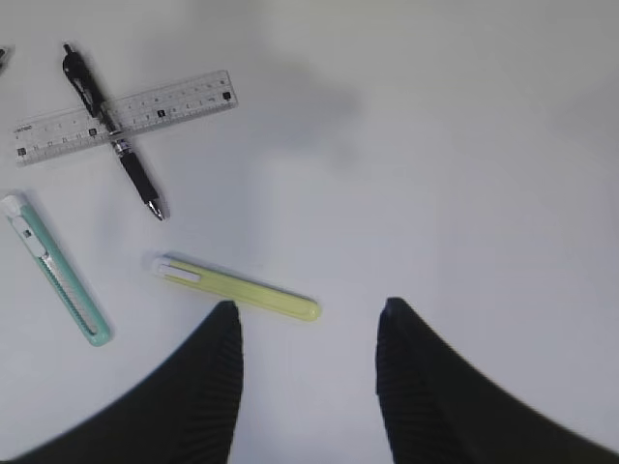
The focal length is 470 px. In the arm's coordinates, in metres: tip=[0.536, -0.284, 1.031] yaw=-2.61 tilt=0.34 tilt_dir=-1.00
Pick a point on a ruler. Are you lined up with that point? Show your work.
Ruler: pixel (44, 137)
Where the gripper would land: (305, 217)
Offset right in the image ≈ -0.186 m
Offset up in the image ≈ 0.060 m
Image right, in the arm's axes = (cos(yaw), sin(yaw)) = (cos(-2.61), sin(-2.61)) = (-0.862, -0.507)
Image up, in the arm's axes = (-sin(yaw), cos(yaw)) = (0.507, -0.862)
Move = offset right × image right + offset up × image up = -0.186 × (-0.862, -0.507) + 0.060 × (0.507, -0.862) = (0.191, 0.043) m
Goal = tip + move = (0.536, -0.284) + (0.191, 0.043) = (0.727, -0.241) m
Distance to move = √(0.191² + 0.043²) = 0.196 m
Lined up (within 0.02 m)? 0.196 ≥ 0.02, so no
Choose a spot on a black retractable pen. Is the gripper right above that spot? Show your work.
Black retractable pen: pixel (78, 74)
Where the gripper would land: (305, 217)
Offset right in the image ≈ -0.165 m
Offset up in the image ≈ 0.105 m
Image right, in the arm's axes = (cos(yaw), sin(yaw)) = (cos(-2.61), sin(-2.61)) = (-0.862, -0.507)
Image up, in the arm's axes = (-sin(yaw), cos(yaw)) = (0.507, -0.862)
Move = offset right × image right + offset up × image up = -0.165 × (-0.862, -0.507) + 0.105 × (0.507, -0.862) = (0.195, -0.007) m
Goal = tip + move = (0.536, -0.284) + (0.195, -0.007) = (0.731, -0.291) m
Distance to move = √(0.195² + (-0.007)²) = 0.195 m
Lined up (within 0.02 m)? 0.195 ≥ 0.02, so no
